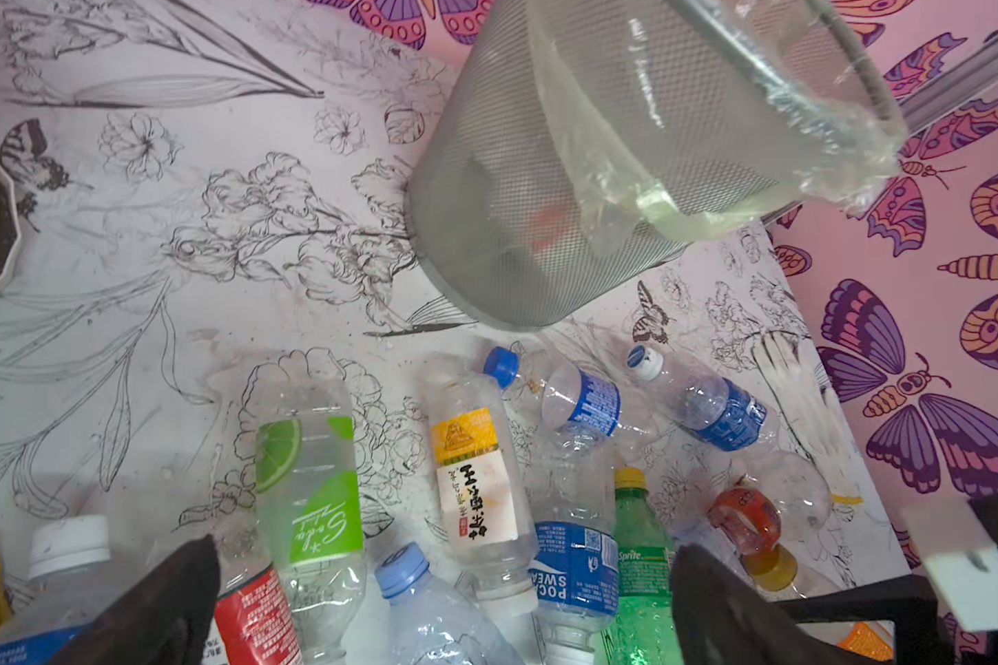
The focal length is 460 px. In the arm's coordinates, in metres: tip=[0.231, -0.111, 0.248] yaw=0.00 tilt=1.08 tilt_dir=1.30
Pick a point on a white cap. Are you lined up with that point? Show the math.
White cap: pixel (70, 543)
Going straight down, the gripper lands at: (288, 591)
Gap right in the picture ~ -0.099 m
Gap up in the picture ~ 0.017 m
Picture right, in the arm's axes = (cos(yaw), sin(yaw)) = (cos(0.00), sin(0.00)) = (1.000, 0.000)
Picture up, in the arm's axes = (-sin(yaw), cos(yaw)) = (0.000, 1.000)
Move = gap right * picture right + gap up * picture up = -0.099 * (1.000, 0.000) + 0.017 * (0.000, 1.000) = (-0.099, 0.017) m
Goal = tip + move = (0.231, -0.111) + (-0.099, 0.017) = (0.132, -0.094) m
Distance to move = sqrt((-0.099)**2 + 0.017**2) = 0.100 m
Lined up (within 0.02 m)? 0.100 >= 0.02, so no
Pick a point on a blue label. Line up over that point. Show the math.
Blue label: pixel (575, 577)
Going straight down, the gripper lands at: (288, 591)
Gap right in the picture ~ 0.187 m
Gap up in the picture ~ 0.009 m
Picture right, in the arm's axes = (cos(yaw), sin(yaw)) = (cos(0.00), sin(0.00)) = (1.000, 0.000)
Picture up, in the arm's axes = (-sin(yaw), cos(yaw)) = (0.000, 1.000)
Move = gap right * picture right + gap up * picture up = 0.187 * (1.000, 0.000) + 0.009 * (0.000, 1.000) = (0.187, 0.009) m
Goal = tip + move = (0.231, -0.111) + (0.187, 0.009) = (0.418, -0.102) m
Distance to move = sqrt(0.187**2 + 0.009**2) = 0.187 m
Lined up before moving (within 0.02 m)? 0.187 >= 0.02, so no
